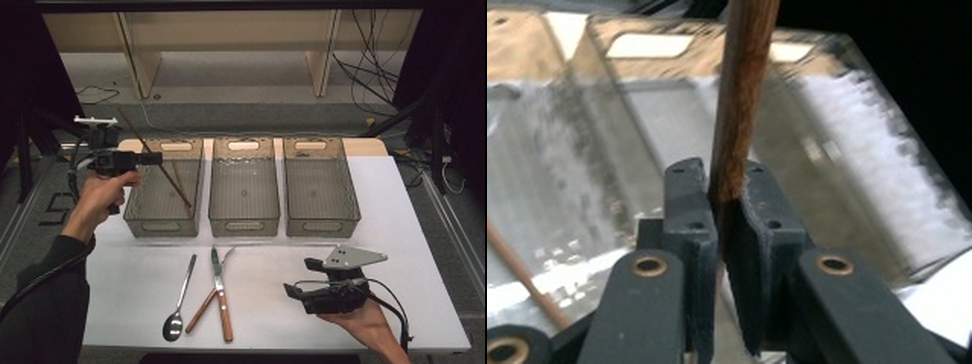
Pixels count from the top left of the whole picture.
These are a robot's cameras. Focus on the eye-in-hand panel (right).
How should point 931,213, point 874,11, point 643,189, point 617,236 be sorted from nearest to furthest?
point 617,236, point 643,189, point 931,213, point 874,11

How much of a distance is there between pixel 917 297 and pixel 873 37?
913 millimetres

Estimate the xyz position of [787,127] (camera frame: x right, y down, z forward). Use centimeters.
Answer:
(4.8, -4.7, 39.2)

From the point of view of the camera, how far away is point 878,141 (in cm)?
51.4

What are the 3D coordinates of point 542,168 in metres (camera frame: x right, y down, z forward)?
(-0.130, -0.009, 0.297)

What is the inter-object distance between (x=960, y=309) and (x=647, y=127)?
39.6 centimetres

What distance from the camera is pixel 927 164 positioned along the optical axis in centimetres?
48.4

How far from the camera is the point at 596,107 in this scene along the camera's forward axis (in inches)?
11.32

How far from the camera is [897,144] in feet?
1.641

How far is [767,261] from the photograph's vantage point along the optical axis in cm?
7.9

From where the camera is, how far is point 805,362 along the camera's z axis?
7.5 cm

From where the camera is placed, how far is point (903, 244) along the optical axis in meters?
0.496

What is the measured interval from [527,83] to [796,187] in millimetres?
235

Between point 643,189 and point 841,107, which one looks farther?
point 841,107

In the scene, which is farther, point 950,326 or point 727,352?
point 950,326

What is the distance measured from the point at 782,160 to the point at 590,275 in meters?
0.199

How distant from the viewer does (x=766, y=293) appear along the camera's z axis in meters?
0.080
